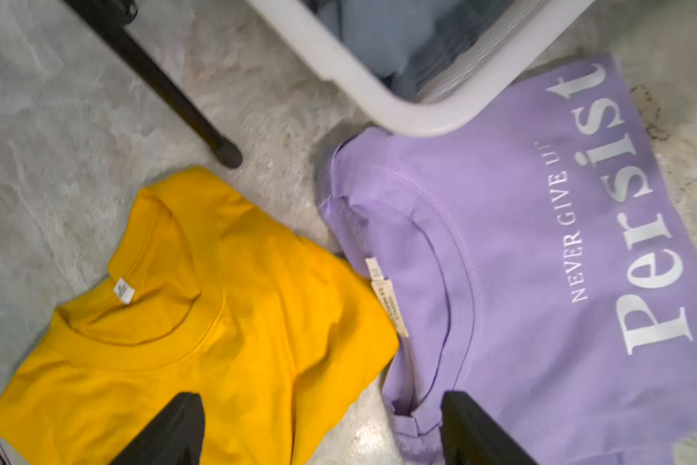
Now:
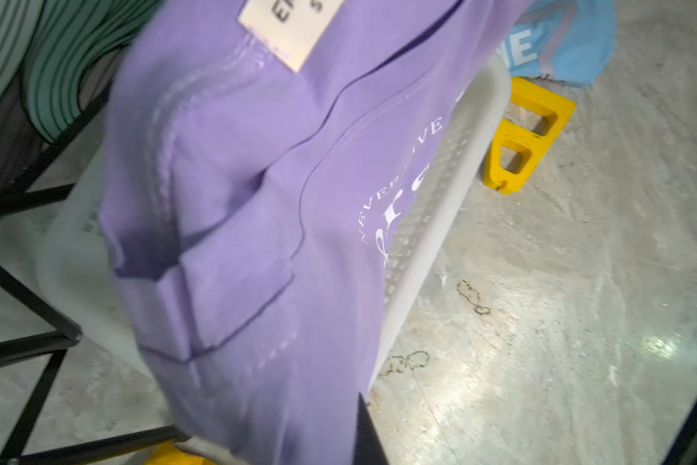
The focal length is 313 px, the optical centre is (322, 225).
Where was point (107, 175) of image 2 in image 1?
moved
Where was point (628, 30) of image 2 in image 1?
out of view
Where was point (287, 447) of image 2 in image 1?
moved
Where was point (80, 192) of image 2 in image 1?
out of view
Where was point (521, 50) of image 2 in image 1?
out of view
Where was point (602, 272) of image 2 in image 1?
out of view
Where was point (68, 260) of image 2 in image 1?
out of view
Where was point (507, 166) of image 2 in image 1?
out of view
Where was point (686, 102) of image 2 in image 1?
out of view
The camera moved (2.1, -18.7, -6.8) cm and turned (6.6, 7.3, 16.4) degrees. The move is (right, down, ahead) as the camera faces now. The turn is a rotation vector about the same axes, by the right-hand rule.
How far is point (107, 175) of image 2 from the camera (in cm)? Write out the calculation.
Match in image 1: it moved, so can't triangulate
Depth: about 6.5 cm
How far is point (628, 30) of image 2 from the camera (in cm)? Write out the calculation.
Match in image 1: out of view, so can't triangulate
Depth: about 39.4 cm
